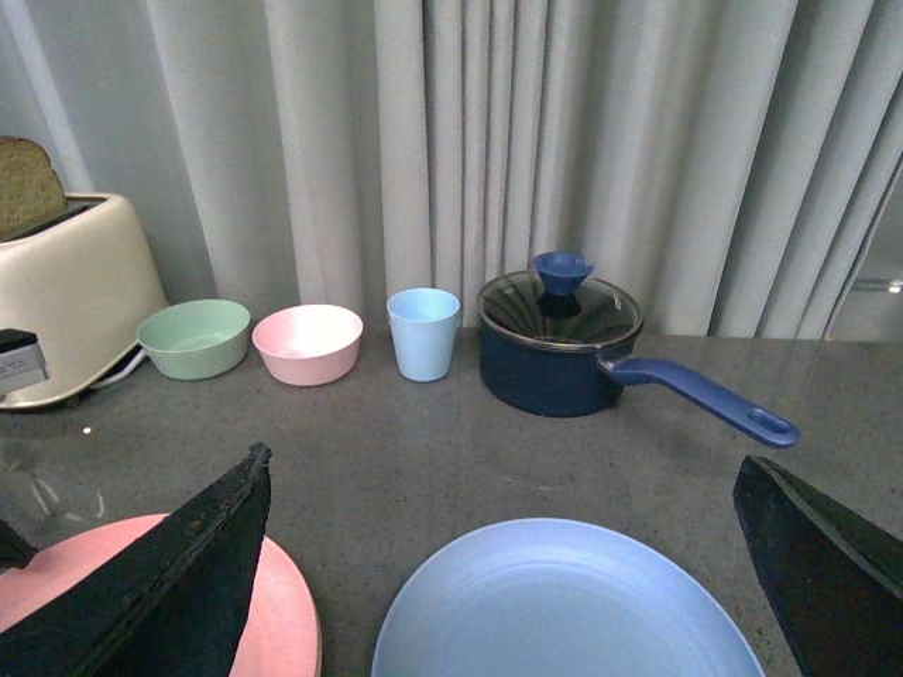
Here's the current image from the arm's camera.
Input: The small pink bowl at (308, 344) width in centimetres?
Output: approximately 11.0 centimetres
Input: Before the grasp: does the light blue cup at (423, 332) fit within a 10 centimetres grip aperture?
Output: yes
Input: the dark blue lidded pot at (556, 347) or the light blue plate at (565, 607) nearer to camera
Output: the light blue plate
